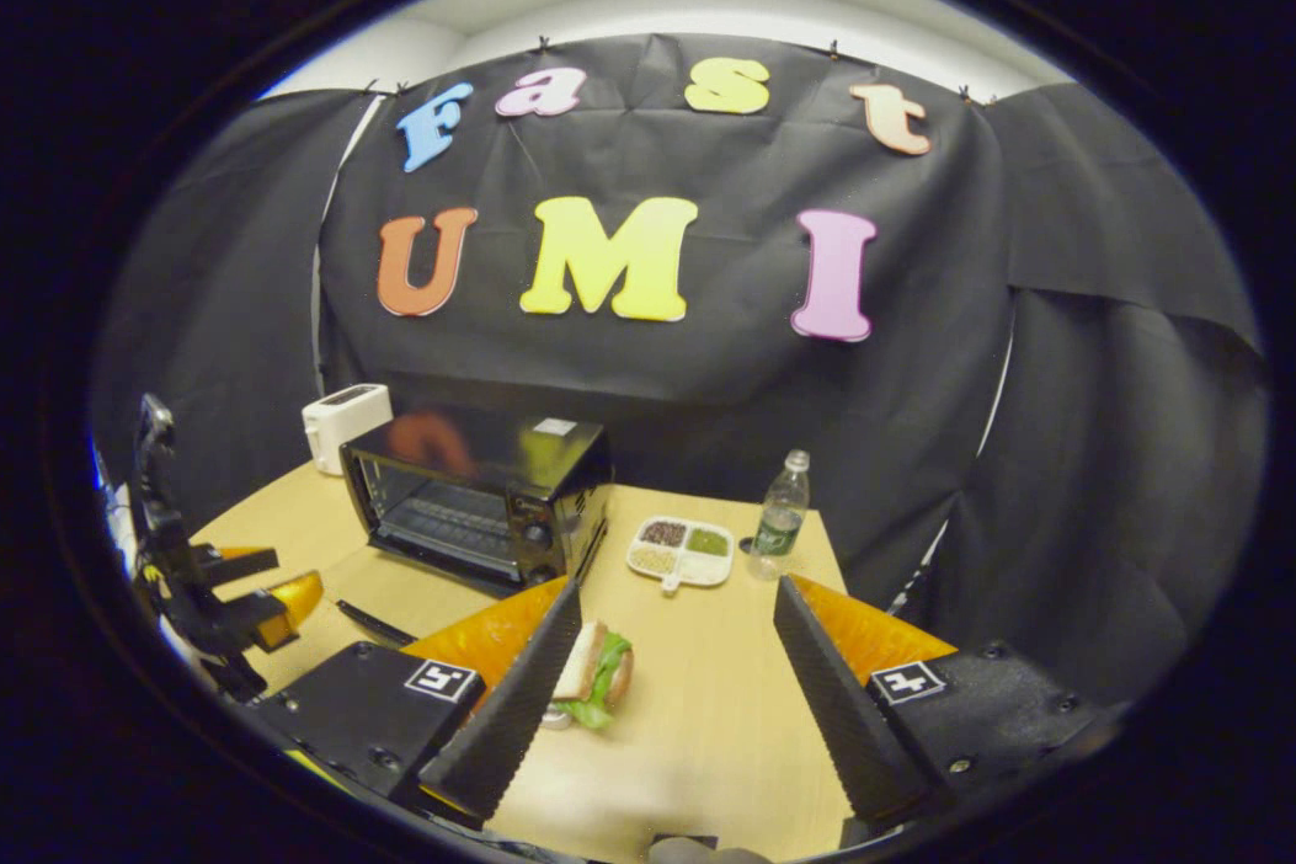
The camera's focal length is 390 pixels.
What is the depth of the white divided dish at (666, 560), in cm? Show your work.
True size ~ 14.7 cm
Edge pixels: (629, 547), (730, 567)
Size in the image = sqrt((730 - 629)**2 + (567 - 547)**2) = 103 px
Depth = focal length * true size / size in the image = 390 * 14.7 / 103 = 55.7 cm
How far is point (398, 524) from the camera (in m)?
0.47
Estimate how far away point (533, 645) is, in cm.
9.3
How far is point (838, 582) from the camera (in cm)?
49.8
